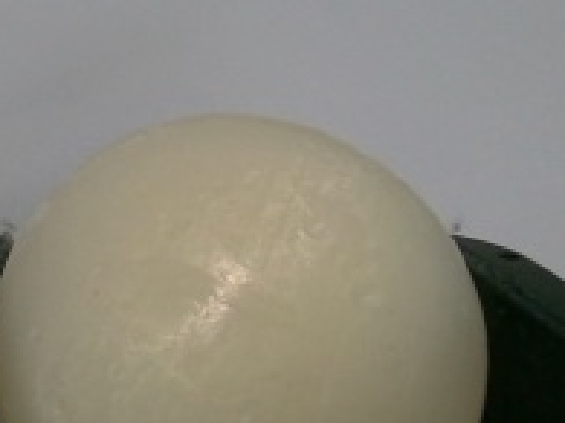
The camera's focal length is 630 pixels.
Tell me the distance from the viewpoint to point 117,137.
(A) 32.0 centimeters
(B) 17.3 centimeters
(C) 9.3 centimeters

(B)

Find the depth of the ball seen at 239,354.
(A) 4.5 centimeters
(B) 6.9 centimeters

(B)

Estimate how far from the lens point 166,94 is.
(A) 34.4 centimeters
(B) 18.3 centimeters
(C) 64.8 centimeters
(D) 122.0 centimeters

(B)

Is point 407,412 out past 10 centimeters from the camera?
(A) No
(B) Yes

(A)

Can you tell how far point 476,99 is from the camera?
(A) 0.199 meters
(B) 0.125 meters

(A)

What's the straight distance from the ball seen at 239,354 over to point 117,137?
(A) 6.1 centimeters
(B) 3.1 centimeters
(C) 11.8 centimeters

(C)

